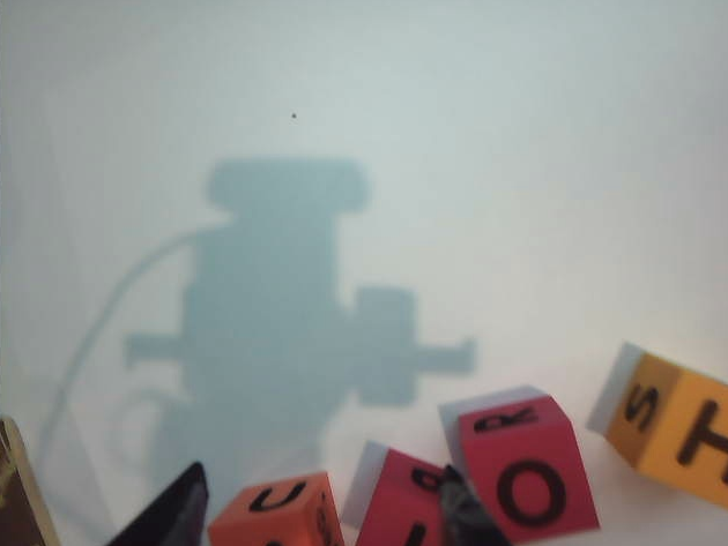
measured distance the yellow block @ (674, 425) to the table @ (457, 136): 6.6 in
3D dist pixel (480, 245) to pixel (555, 139): 2.6 in
the yellow block @ (674, 425) distance from lens: 8.5 in
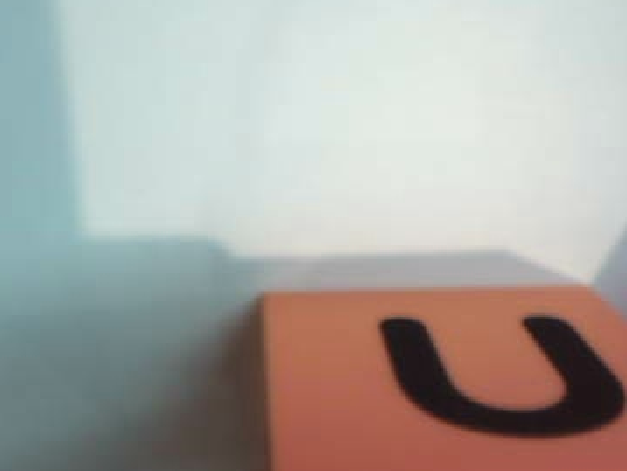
measured distance pixel (603, 95) to pixel (412, 443): 2.5 in
3D dist pixel (267, 142) to pixel (345, 69): 0.6 in
pixel (267, 142) distance from lens: 4.7 in
